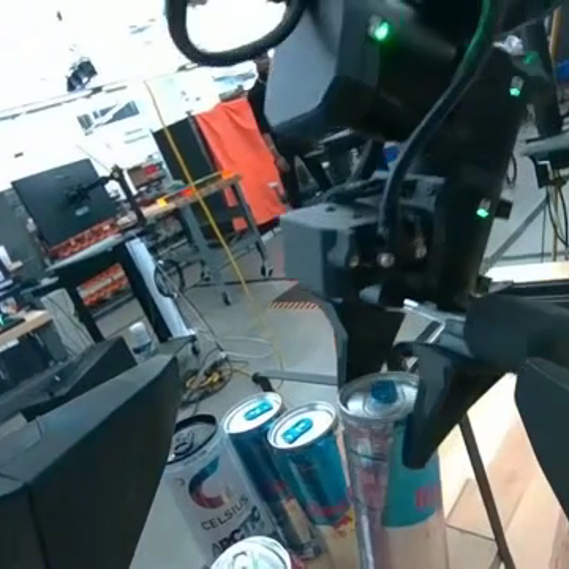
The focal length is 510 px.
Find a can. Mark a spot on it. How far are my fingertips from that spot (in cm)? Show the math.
Where the fingertips would meet: at (350, 378), depth: about 11.0 cm
Can: at (395, 490), depth: about 27.7 cm
Ahead = object depth - fingertip depth = 27.7 - 11.0 = 16.7 cm
Right of the fingertips: about 4.0 cm
Down from the fingertips: about 9.0 cm
Total distance = sqrt(ahead^2 + right^2 + down^2) = sqrt(16.7^2 + 4.0^2 + 9.0^2) = 19.4 cm
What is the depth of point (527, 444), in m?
0.51
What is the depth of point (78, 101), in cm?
473.8
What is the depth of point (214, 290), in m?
4.85
